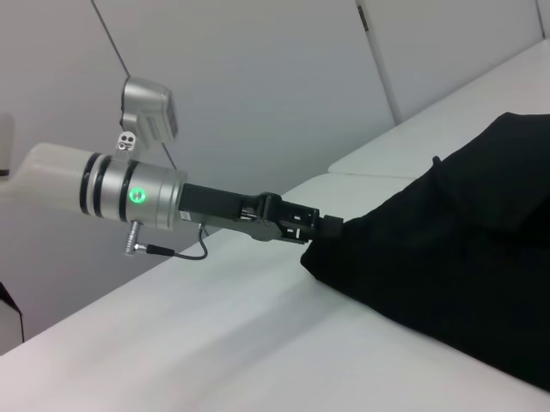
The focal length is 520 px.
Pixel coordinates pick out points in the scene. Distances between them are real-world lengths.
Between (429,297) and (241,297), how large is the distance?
8.43 inches

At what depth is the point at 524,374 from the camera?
30.6 cm

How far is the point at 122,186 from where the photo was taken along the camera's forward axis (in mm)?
412

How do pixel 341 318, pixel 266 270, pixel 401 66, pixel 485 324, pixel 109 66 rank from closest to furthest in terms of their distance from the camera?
pixel 485 324, pixel 341 318, pixel 266 270, pixel 109 66, pixel 401 66

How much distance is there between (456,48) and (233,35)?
441mm

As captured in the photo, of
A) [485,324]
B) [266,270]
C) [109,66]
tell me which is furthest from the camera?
[109,66]

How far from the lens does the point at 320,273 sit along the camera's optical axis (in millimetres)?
524

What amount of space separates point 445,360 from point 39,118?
2.302 ft

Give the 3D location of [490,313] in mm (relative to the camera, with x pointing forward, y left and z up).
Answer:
(369, -148, -75)

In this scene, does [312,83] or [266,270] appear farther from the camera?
[312,83]

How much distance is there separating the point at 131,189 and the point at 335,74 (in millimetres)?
586

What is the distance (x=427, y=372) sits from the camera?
33.9 cm

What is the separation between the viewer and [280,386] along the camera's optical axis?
0.388 meters

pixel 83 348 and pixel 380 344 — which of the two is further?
pixel 83 348

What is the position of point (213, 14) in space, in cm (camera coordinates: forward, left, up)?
(82.6, 10.5, 30.5)

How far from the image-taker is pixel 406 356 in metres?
0.362

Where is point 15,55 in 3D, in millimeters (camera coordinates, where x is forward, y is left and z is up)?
(777, 391, 225)

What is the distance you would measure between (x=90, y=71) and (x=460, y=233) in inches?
24.07

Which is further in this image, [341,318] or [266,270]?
[266,270]

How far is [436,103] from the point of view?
0.995 meters

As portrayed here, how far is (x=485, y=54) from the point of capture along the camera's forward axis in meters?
1.031

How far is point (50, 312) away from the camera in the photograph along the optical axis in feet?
2.809

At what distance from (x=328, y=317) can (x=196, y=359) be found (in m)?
0.129
